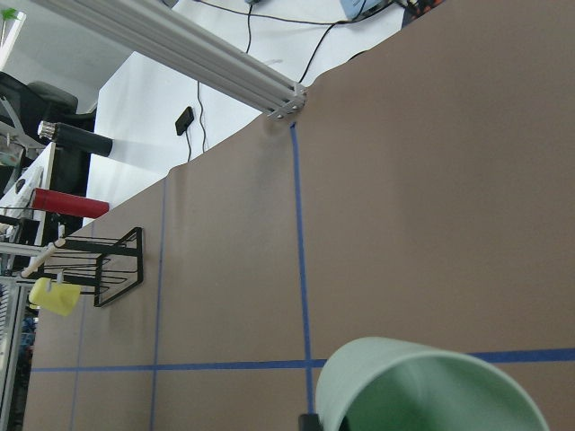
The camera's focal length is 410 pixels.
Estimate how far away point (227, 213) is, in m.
0.73
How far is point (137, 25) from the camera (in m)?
0.48
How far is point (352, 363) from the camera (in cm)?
20.9
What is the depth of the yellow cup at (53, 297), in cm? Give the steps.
Real size ≈ 6.5 cm
Endpoints: (48, 310), (59, 283)
Size in pixels = √((59 − 48)² + (310 − 283)²) = 29 px
Depth = focal length × real size / size in pixels = 410 × 6.5 / 29 = 91.9 cm
